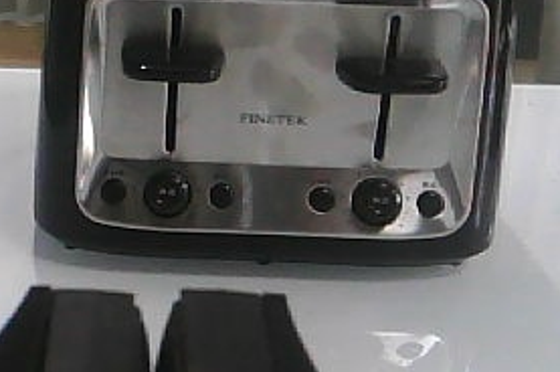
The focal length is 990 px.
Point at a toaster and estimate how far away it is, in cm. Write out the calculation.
Location: (280, 85)
Edges: (43, 75), (506, 95)
Size in the image = sqrt((506 - 43)^2 + (95 - 75)^2) = 463 px
True size: about 25.0 cm
Depth = focal length * true size / size in the image = 990 * 25.0 / 463 = 53.5 cm
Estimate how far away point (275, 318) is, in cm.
11.0
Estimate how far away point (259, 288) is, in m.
0.55
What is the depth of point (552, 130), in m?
0.82
